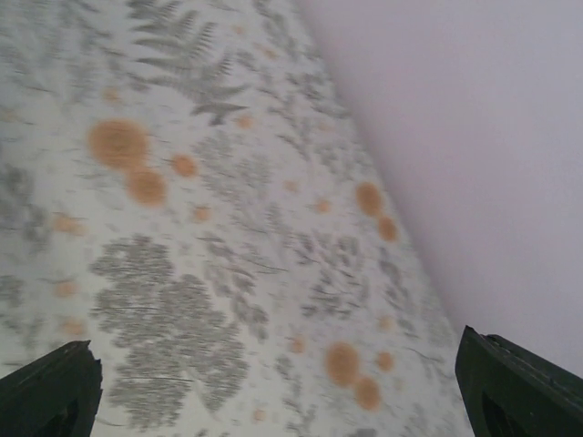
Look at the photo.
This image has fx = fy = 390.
**In terms of distance from the camera, does the spot at (220,393) exceed the spot at (492,332)? Answer yes or no.**
no

**Is the spot at (336,352) less than 900 mm away from where the picture was taken? Answer yes or no.**
yes

**Is the spot at (466,290) more than 200 mm from where the picture was taken? Answer yes or no.**
yes

**Does the spot at (19,197) sit beyond the 100 mm mark from the camera? Answer yes or no.**
yes

**How far is the spot at (177,198) to the spot at (19,197)? [millimeters] Reply in plain English.**
The distance is about 113 mm.

**Checking: how far is the spot at (118,224) from my camera right now? [millimeters] Reply in plain English.**
It's roughly 299 mm from the lens.

**From the spot at (466,290), how far is the spot at (220,393)? [millimeters] Reply in plain English.**
Best guess: 288 mm.

